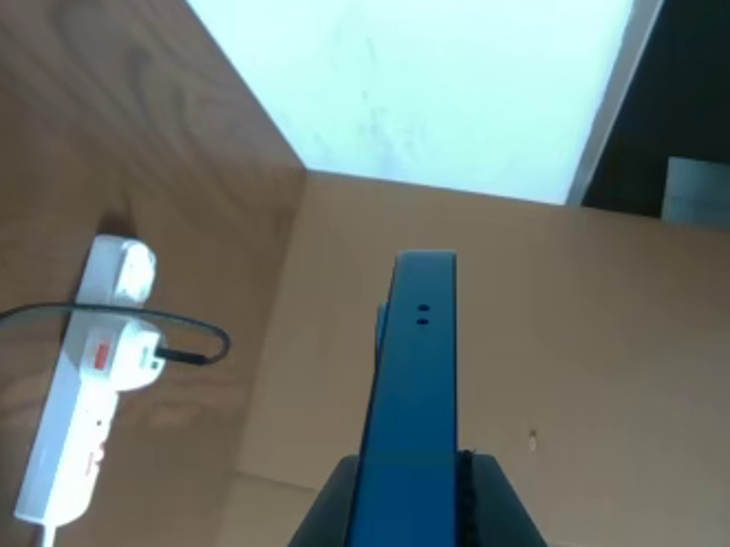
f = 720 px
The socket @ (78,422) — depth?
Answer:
0.529 m.
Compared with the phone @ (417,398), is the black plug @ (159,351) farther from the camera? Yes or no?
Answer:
Yes.
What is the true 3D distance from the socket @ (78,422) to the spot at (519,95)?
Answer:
0.447 m.
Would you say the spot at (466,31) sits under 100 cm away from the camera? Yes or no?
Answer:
Yes.
